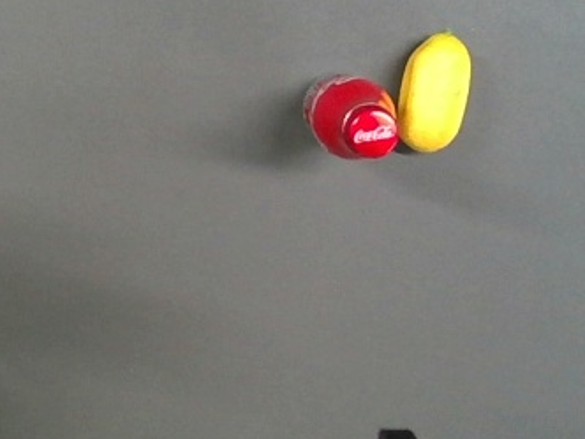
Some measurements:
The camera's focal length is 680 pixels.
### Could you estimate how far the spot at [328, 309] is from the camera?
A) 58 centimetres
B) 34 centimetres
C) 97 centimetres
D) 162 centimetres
A

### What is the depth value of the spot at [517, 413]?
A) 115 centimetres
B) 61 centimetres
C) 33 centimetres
B

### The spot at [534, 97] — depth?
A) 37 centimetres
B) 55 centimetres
B

